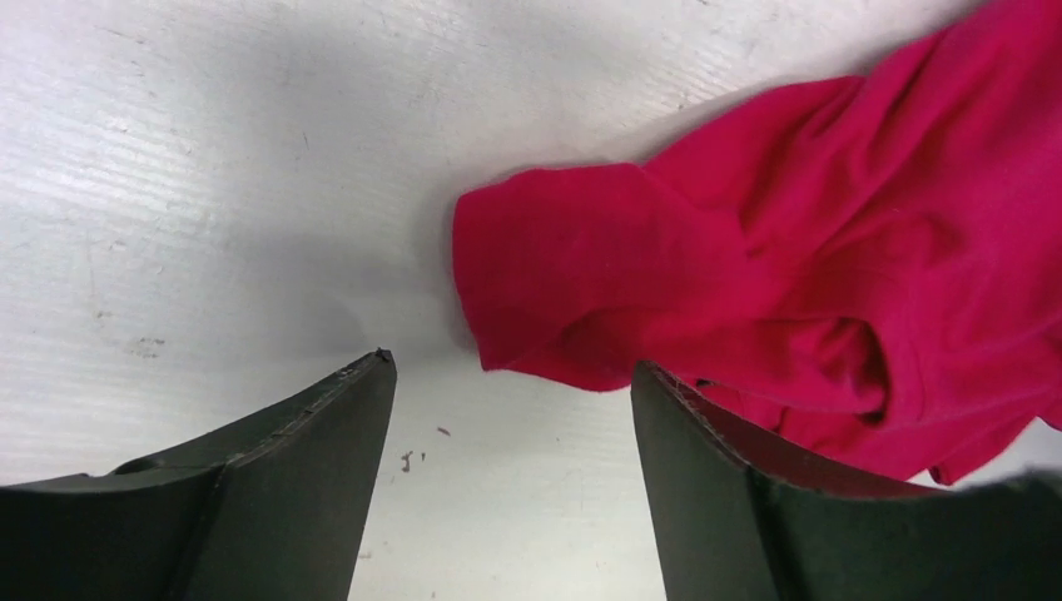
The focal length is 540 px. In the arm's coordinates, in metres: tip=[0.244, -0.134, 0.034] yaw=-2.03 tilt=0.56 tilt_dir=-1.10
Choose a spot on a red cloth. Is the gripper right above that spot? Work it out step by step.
Red cloth: pixel (817, 259)
Spot straight below the gripper: (494, 345)
Error right in the image ≈ 0.106 m
Error up in the image ≈ 0.019 m
Image right, in the arm's axes = (cos(yaw), sin(yaw)) = (cos(-2.03), sin(-2.03)) = (-0.443, -0.896)
Image up, in the arm's axes = (-sin(yaw), cos(yaw)) = (0.896, -0.443)
Move = error right · image right + error up · image up = 0.106 · (-0.443, -0.896) + 0.019 · (0.896, -0.443) = (-0.030, -0.103) m
Target = tip + move = (0.244, -0.134) + (-0.030, -0.103) = (0.214, -0.237) m
Length of the move = √((-0.030)² + (-0.103)²) = 0.107 m
Lined up (within 0.02 m)? 0.107 ≥ 0.02, so no
